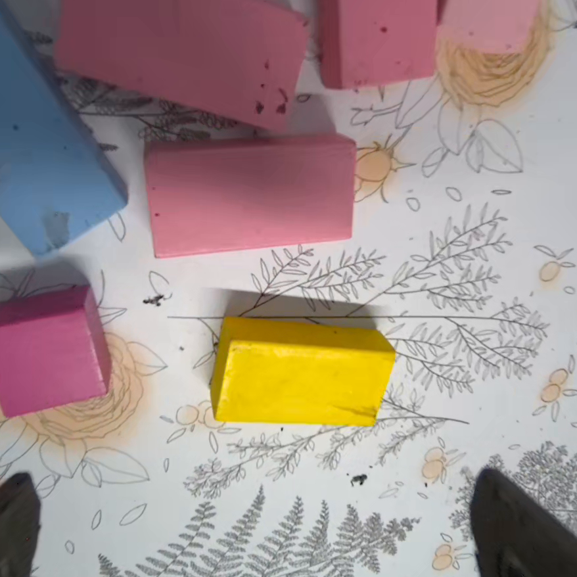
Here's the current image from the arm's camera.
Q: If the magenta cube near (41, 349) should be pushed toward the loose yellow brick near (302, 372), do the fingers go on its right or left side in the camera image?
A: left
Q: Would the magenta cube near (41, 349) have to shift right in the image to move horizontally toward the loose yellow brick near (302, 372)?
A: yes
